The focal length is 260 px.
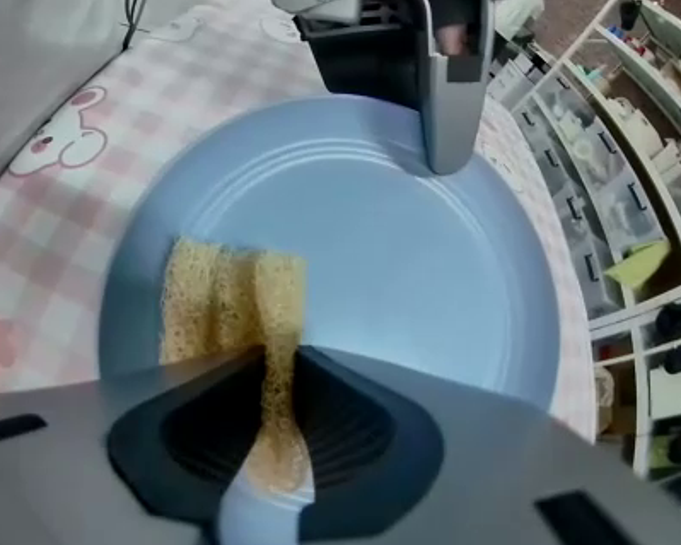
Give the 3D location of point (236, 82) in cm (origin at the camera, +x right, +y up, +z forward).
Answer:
(-8.2, 15.9, 16.6)

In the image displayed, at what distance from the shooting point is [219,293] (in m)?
0.105

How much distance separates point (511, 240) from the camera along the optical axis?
0.170 metres

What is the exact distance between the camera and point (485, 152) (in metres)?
0.306

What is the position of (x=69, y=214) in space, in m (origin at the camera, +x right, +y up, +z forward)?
(-0.145, 0.025, 0.089)

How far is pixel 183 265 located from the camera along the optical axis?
100mm

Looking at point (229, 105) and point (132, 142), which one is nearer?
point (132, 142)

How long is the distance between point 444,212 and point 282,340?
125mm

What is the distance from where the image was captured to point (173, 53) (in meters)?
0.144

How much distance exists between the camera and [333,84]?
142 mm

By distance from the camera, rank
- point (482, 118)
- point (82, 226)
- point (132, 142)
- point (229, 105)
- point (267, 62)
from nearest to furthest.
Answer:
point (82, 226), point (132, 142), point (229, 105), point (267, 62), point (482, 118)

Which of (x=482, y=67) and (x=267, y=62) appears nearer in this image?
(x=482, y=67)

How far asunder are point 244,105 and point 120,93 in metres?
0.100

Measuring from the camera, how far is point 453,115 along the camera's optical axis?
4.72 inches

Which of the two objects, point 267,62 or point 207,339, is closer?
point 207,339

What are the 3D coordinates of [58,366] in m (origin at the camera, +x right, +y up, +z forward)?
(-0.124, -0.052, 0.075)

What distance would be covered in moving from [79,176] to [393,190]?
192 millimetres

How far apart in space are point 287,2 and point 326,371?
160mm

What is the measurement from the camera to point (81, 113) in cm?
9.7

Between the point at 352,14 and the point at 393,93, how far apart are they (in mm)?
62

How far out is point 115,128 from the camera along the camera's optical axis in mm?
109

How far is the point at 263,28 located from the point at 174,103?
0.603 ft

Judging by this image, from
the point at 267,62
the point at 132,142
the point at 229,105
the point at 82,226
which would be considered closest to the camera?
the point at 82,226
